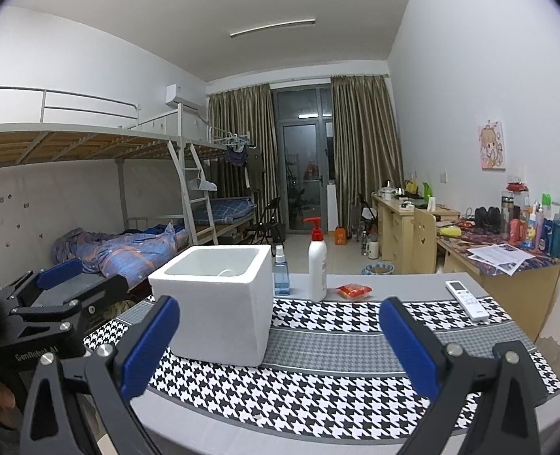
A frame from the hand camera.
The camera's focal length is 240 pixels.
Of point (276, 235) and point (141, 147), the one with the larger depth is point (276, 235).
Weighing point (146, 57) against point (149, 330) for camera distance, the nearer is point (149, 330).
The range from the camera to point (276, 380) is 32 cm.
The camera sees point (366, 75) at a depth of 336 cm.
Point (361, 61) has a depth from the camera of 334 cm.
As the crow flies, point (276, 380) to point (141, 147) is 240 cm.
